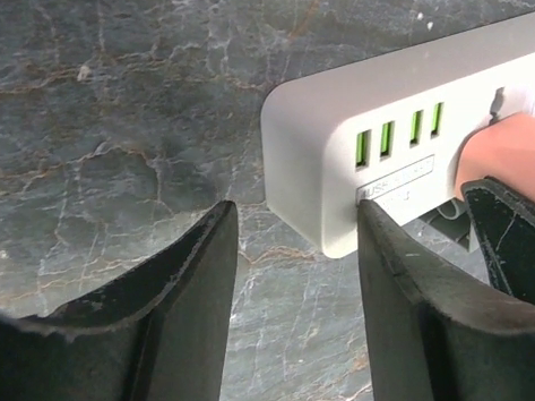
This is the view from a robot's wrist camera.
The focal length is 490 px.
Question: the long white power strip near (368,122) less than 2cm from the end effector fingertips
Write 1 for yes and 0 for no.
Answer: 0

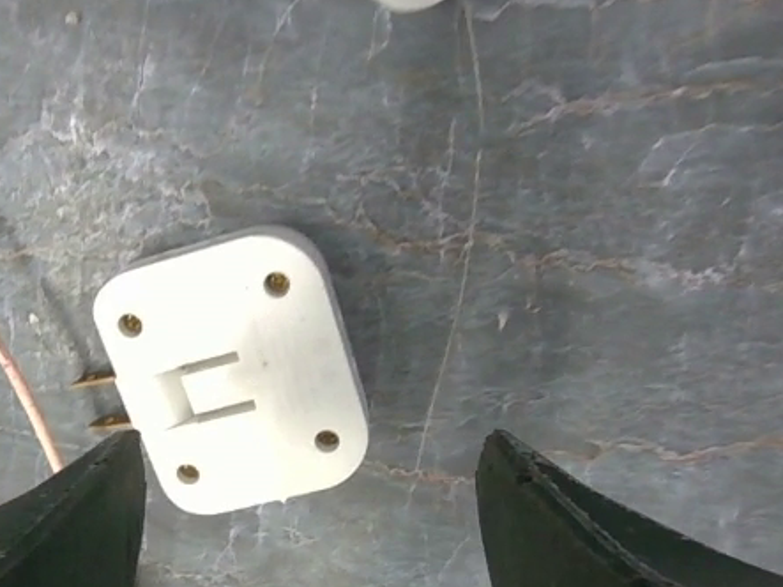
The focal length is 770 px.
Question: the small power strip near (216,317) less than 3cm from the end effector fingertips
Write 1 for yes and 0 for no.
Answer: 0

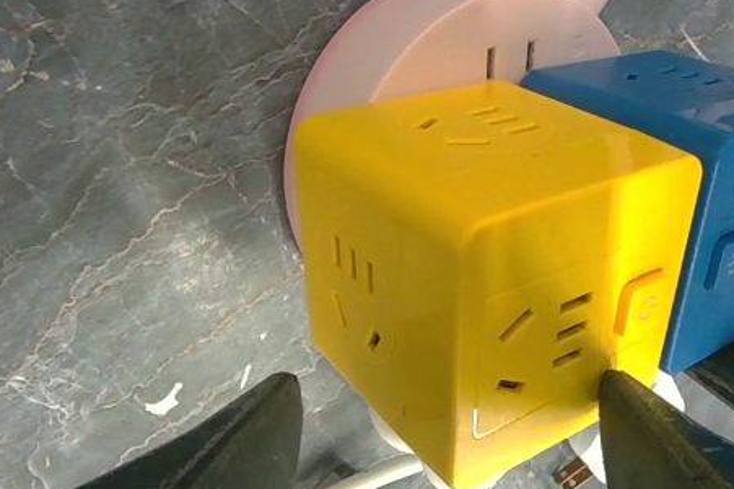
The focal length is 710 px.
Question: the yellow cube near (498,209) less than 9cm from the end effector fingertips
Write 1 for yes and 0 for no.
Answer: 1

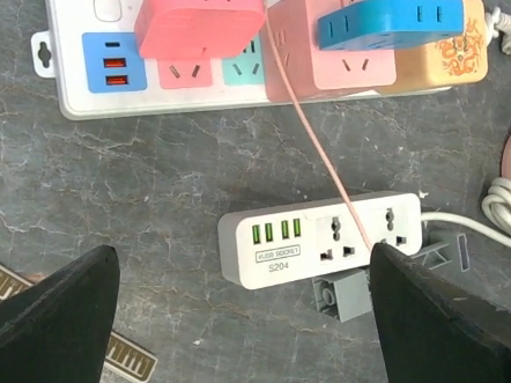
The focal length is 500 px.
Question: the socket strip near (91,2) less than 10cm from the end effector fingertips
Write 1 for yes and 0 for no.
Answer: 0

